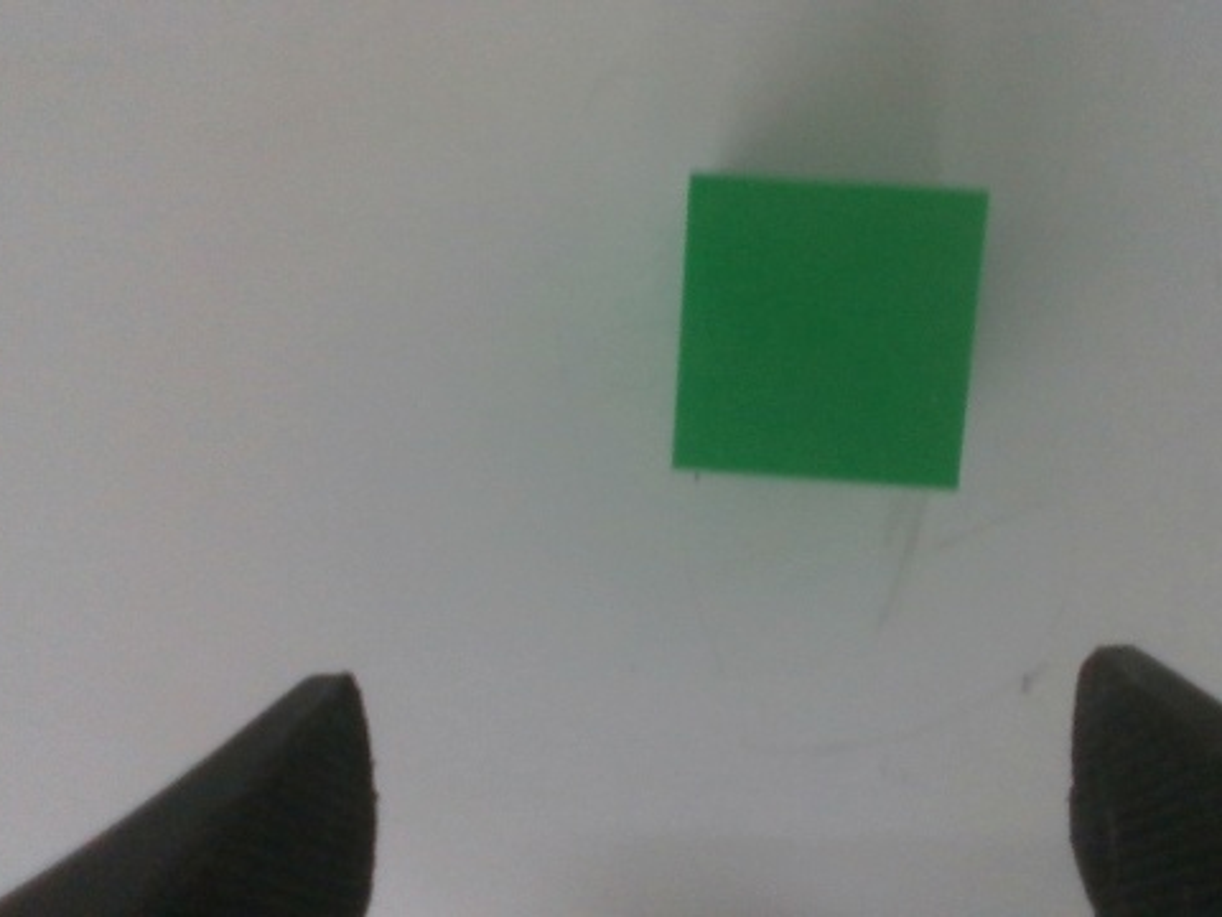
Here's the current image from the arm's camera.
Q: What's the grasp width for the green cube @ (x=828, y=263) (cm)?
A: 4.9 cm.
